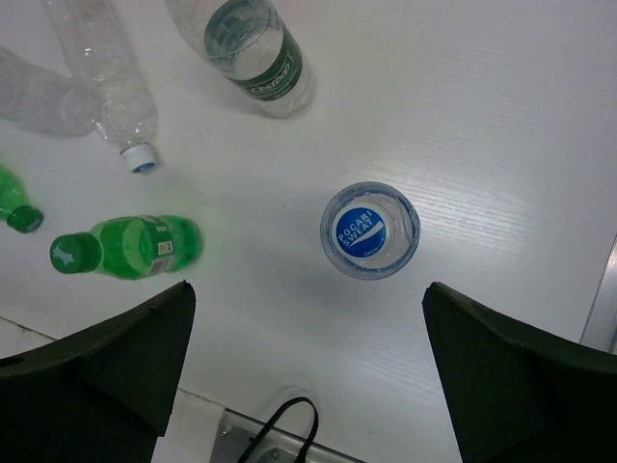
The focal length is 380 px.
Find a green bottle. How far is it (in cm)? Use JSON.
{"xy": [127, 248], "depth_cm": 31.4}
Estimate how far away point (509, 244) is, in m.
0.361
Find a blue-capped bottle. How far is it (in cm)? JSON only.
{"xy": [369, 222], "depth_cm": 18.1}
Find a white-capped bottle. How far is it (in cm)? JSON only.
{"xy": [45, 101], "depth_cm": 45.9}
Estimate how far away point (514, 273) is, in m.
0.361
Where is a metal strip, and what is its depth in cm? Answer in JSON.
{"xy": [599, 337], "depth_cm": 35.2}
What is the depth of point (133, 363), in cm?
9.7
